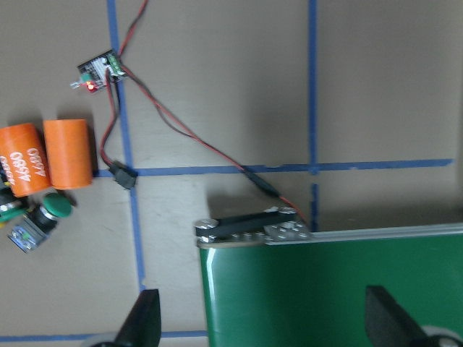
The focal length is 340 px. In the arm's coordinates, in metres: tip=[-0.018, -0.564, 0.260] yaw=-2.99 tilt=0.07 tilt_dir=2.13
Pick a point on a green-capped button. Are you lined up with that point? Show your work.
Green-capped button: at (55, 202)
Spot straight below the gripper: (238, 180)
Error right in the image: about -0.233 m
Error up in the image: about -0.019 m
Image right, in the arm's axes = (cos(yaw), sin(yaw)) = (cos(-2.99), sin(-2.99)) = (-0.989, -0.151)
Image up, in the arm's axes = (-sin(yaw), cos(yaw)) = (0.151, -0.989)
Move = error right * image right + error up * image up = -0.233 * (-0.989, -0.151) + (-0.019) * (0.151, -0.989) = (0.228, 0.054) m
Goal = tip + move = (-0.018, -0.564) + (0.228, 0.054) = (0.210, -0.510) m
Length of the move = sqrt(0.228^2 + 0.054^2) = 0.234 m
Lined up (within 0.02 m)? 0.234 >= 0.02, so no
